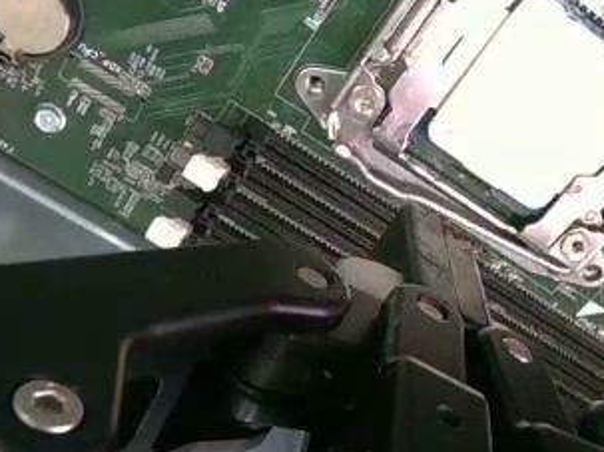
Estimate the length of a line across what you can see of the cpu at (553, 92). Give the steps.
Physical size ≈ 4.4 cm
Edge pixels: (485, 181), (597, 36)
Size in pixels = √((597 - 485)² + (181 - 36)²) = 183 px
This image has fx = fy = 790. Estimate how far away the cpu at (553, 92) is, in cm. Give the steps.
Depth = focal length · physical size / size in pixels = 790 · 4.4 / 183 = 19.0 cm
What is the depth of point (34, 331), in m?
0.08
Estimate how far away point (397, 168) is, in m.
0.21
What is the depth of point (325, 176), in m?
0.21
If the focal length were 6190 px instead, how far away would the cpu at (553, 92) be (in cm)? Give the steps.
Depth = focal length · physical size / size in pixels = 6190 · 4.4 / 183 = 148.8 cm
